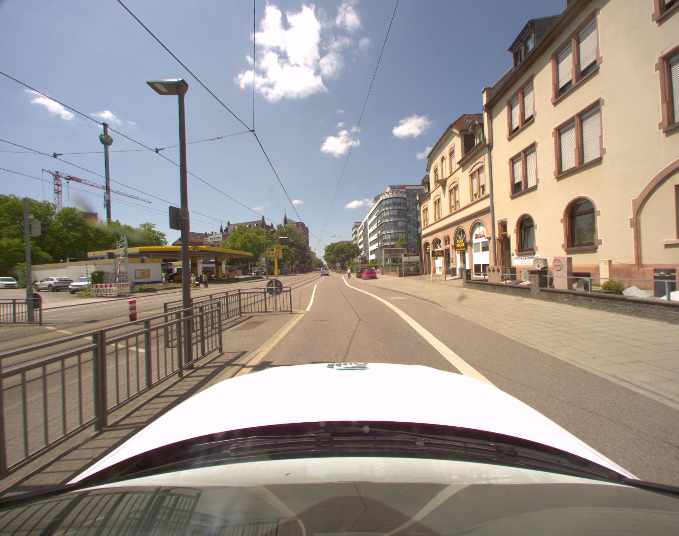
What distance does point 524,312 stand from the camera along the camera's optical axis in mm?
7271

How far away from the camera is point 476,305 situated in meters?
9.08

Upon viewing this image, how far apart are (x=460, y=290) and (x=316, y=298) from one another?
7.23 m

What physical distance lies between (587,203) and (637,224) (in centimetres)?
276

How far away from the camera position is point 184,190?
4005 millimetres

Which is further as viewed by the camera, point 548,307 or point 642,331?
point 548,307

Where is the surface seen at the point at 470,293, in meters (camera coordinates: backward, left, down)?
(-11.59, -5.75, 1.22)

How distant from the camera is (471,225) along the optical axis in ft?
63.6

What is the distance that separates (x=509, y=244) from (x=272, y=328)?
15.8 metres

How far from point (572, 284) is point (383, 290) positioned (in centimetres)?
982

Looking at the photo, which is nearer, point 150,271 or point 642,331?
point 642,331

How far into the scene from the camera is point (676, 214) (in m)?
7.50

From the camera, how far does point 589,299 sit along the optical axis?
7.02 m

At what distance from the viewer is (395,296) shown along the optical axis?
42.4ft

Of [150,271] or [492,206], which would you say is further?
[150,271]

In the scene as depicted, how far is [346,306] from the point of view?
9857 millimetres

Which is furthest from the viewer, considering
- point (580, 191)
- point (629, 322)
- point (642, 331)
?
point (580, 191)

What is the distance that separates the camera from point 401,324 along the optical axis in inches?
263

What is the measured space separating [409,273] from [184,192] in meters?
30.2

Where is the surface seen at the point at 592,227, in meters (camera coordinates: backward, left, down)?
(-10.63, -10.37, -1.62)

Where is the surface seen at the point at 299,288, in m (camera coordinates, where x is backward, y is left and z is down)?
(-20.14, 3.56, 1.75)

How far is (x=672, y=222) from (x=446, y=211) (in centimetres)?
1708

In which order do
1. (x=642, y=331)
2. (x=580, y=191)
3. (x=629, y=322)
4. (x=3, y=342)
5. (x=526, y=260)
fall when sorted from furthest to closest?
1. (x=526, y=260)
2. (x=580, y=191)
3. (x=3, y=342)
4. (x=629, y=322)
5. (x=642, y=331)
